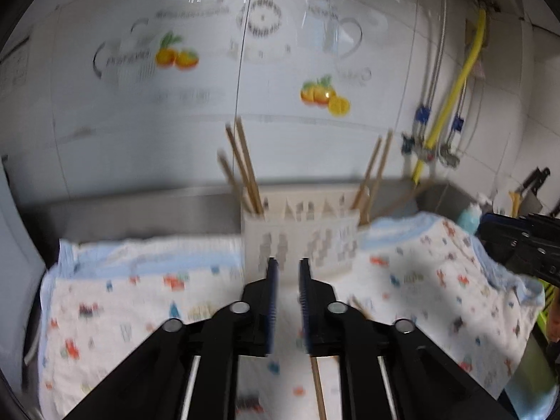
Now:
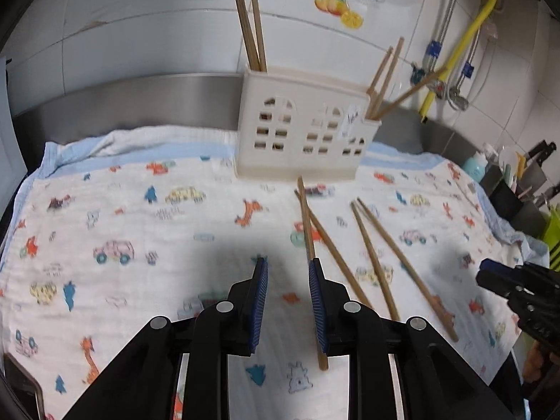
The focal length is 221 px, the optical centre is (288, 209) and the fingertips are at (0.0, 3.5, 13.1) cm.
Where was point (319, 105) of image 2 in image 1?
[312, 231]
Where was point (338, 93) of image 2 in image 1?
[328, 220]
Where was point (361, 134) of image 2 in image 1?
[354, 238]
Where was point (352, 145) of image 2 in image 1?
[346, 248]
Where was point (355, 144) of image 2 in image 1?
[348, 247]
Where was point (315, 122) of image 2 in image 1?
[310, 245]
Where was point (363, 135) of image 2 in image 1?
[356, 238]
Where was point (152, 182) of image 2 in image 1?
[172, 297]
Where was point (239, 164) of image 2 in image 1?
[246, 277]
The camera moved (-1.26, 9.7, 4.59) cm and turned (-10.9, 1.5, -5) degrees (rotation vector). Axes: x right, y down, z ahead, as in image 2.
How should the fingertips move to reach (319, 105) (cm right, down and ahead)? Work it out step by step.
In image 1: (312, 231)
Lens distortion: too large to triangulate
Depth ≈ 23.0 cm
Right of the camera ≈ 3.6 cm
Down from the camera ≈ -11.8 cm
From the fingertips = (right, down, depth) - fingertips = (3.6, -11.8, 23.0) - (0.0, 3.5, 13.1) = (3.6, -15.3, 9.9) cm
Would closing now pinch that exact spot? no
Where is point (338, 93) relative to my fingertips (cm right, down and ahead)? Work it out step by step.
In image 1: (328, 220)
Lens distortion: too large to triangulate
Depth ≈ 22.2 cm
Right of the camera ≈ 5.7 cm
Down from the camera ≈ -13.1 cm
From the fingertips = (right, down, depth) - fingertips = (5.7, -13.1, 22.2) - (0.0, 3.5, 13.1) = (5.7, -16.6, 9.1) cm
Would closing now pinch that exact spot? no
